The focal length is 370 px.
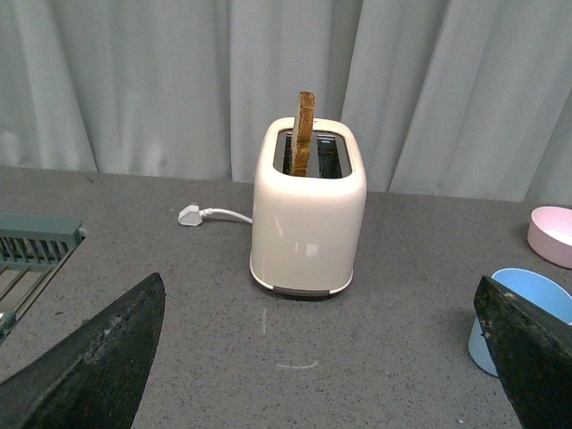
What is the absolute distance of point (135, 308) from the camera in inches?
3.20

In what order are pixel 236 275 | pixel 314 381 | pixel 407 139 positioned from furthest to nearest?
1. pixel 407 139
2. pixel 236 275
3. pixel 314 381

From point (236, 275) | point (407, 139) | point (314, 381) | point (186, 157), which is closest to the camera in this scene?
point (314, 381)

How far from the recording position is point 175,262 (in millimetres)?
521

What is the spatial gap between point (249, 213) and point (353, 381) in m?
0.334

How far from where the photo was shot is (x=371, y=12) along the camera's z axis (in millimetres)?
558

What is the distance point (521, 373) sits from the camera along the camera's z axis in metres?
0.082

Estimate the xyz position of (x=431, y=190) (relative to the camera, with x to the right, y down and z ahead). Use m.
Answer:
(0.278, -0.046, 0.712)

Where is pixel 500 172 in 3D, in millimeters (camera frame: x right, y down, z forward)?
(396, -77, 685)

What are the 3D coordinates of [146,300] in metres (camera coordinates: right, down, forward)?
(-0.032, 0.020, 0.086)

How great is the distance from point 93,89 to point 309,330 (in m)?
0.567

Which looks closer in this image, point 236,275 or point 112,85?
point 236,275

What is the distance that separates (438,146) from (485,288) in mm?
618

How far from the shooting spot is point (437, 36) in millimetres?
561

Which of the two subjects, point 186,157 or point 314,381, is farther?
point 186,157

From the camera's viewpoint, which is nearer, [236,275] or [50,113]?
[236,275]

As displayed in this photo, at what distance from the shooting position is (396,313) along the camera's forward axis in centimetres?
46.4

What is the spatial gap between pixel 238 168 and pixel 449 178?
1.316ft

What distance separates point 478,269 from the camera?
54.7 centimetres

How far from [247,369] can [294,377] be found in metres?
0.050

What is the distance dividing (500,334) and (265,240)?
0.354m

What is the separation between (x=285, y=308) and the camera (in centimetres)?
46.0

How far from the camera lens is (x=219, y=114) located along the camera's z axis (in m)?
0.673
